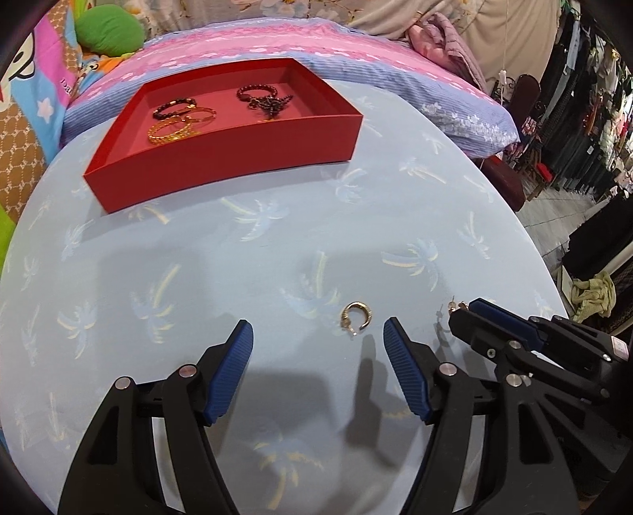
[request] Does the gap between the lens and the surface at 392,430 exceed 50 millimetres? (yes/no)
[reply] yes
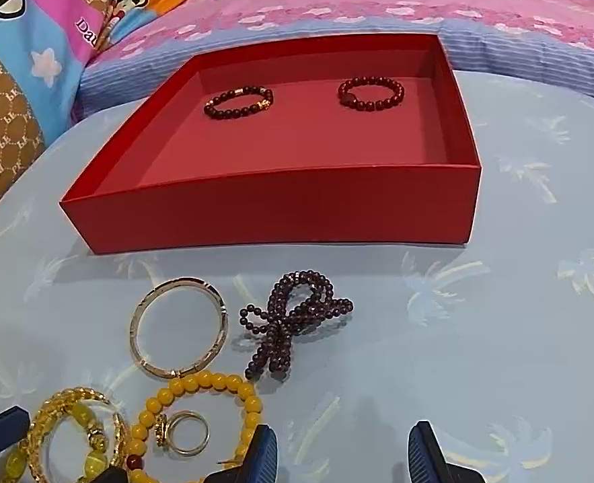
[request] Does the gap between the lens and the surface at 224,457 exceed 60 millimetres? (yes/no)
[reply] yes
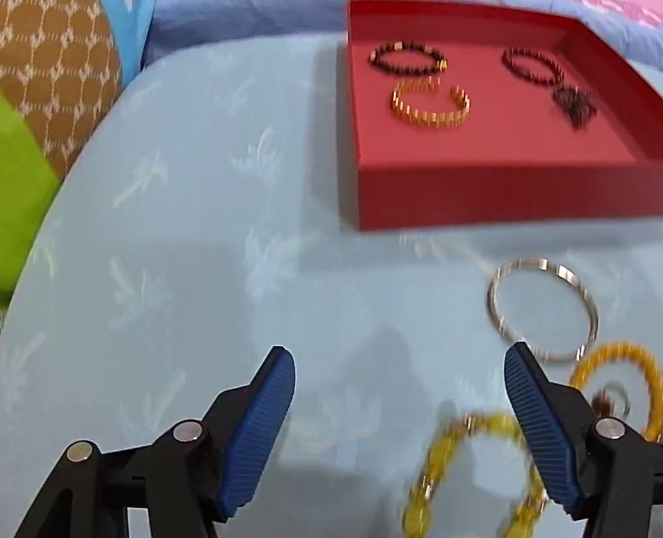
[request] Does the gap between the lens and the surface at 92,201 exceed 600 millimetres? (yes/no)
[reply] no
